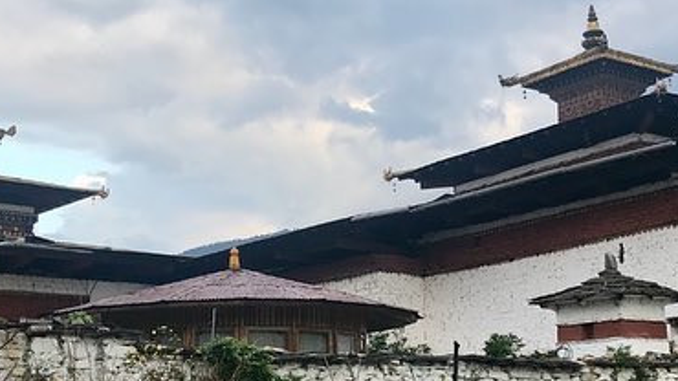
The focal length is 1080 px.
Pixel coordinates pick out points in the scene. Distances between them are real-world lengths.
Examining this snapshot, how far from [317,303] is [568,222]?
8.51m

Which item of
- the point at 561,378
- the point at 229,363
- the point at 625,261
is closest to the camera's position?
the point at 229,363

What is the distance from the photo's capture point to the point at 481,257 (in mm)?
23685

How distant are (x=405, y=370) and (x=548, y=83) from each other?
17.9 meters

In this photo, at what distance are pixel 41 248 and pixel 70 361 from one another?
12.1 meters

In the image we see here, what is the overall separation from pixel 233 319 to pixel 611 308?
215 inches

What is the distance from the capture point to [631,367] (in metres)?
14.4

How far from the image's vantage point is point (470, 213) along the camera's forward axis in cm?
2381

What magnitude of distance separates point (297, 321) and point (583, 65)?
15878 millimetres

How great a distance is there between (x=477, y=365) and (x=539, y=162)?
12458 mm

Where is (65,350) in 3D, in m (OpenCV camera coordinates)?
(-3.19, 1.87, 12.45)

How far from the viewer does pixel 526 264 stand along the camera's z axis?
73.8 ft

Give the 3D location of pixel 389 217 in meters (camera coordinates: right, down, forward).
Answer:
(1.12, 0.60, 24.08)

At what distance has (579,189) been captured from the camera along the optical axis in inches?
853

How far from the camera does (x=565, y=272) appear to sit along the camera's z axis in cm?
2156

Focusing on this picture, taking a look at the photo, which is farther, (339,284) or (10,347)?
(339,284)

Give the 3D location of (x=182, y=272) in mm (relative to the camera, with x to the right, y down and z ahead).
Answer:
(-3882, 2021, 26629)

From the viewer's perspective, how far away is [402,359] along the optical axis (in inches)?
513

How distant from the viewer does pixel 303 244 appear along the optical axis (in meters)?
26.2

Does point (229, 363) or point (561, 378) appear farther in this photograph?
point (561, 378)

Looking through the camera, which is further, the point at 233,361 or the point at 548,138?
the point at 548,138

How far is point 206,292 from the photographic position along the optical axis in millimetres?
14976

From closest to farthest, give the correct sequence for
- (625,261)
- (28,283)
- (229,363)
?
(229,363)
(625,261)
(28,283)
